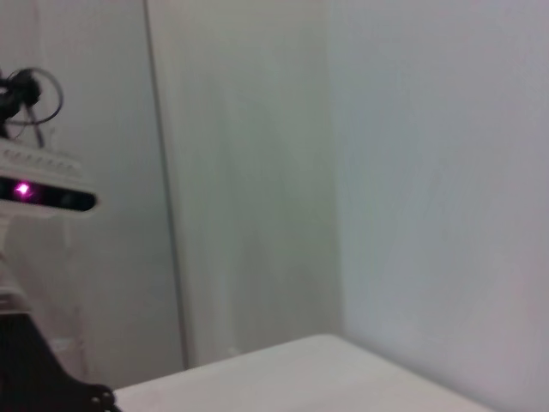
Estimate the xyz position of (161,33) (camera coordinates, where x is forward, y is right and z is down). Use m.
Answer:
(1.697, -0.384, -0.564)

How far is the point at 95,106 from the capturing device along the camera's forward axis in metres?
1.791

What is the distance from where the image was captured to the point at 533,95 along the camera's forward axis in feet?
1.517

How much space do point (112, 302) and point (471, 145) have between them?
5.484 ft

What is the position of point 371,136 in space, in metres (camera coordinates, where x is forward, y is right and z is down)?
(0.669, 0.117, -0.092)

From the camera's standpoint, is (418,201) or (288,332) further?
(288,332)

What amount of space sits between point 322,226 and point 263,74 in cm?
37.8

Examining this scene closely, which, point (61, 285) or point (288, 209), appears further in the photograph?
point (61, 285)

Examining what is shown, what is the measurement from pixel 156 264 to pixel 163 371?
0.423 m

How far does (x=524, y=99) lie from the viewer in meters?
0.470

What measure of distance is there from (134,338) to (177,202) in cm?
56.2

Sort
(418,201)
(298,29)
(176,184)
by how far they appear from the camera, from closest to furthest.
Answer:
(418,201) → (298,29) → (176,184)

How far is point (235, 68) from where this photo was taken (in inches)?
50.53

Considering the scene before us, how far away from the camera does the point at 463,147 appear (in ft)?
1.767

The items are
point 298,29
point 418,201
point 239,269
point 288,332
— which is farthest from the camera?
point 239,269

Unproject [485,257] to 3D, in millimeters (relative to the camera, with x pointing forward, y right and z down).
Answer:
(532, 209, 51)

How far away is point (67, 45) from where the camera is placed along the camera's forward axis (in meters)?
1.727

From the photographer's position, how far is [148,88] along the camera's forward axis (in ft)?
6.047

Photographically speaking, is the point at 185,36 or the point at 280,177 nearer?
the point at 280,177

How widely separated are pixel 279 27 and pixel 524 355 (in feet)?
2.628

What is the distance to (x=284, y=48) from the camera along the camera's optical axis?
1.069 metres

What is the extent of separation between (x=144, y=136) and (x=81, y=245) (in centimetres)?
45.0

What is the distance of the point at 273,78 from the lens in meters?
1.126
